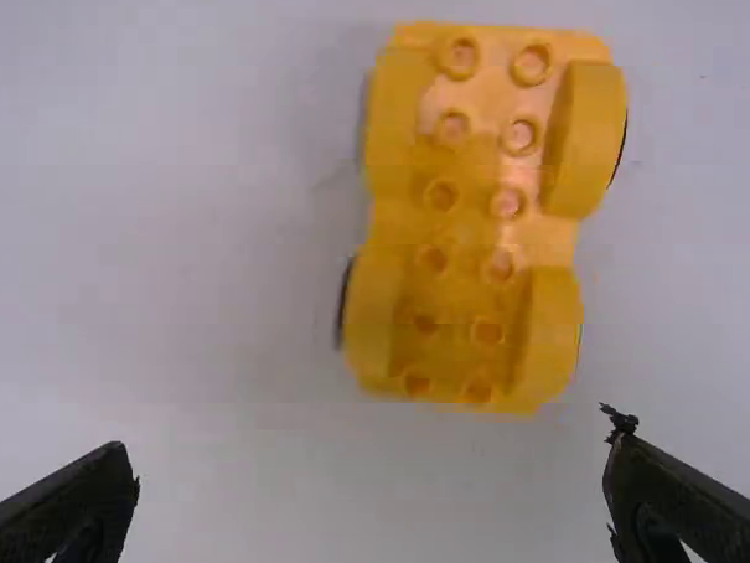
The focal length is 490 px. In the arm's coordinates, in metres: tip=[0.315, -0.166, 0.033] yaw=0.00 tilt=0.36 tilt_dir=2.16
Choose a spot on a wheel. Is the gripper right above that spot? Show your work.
Wheel: at (585, 135)
Spot straight below the gripper: (393, 403)
Error right in the picture ≈ 0.043 m
Error up in the picture ≈ 0.066 m
Picture right, in the arm's axes = (cos(yaw), sin(yaw)) = (cos(0.00), sin(0.00)) = (1.000, 0.000)
Picture up, in the arm's axes = (-sin(yaw), cos(yaw)) = (0.000, 1.000)
Move = error right * picture right + error up * picture up = 0.043 * (1.000, 0.000) + 0.066 * (0.000, 1.000) = (0.043, 0.066) m
Target = tip + move = (0.315, -0.166) + (0.043, 0.066) = (0.358, -0.100) m
Distance to move = sqrt(0.043^2 + 0.066^2) = 0.079 m
Lined up (within 0.02 m)? 0.079 >= 0.02, so no
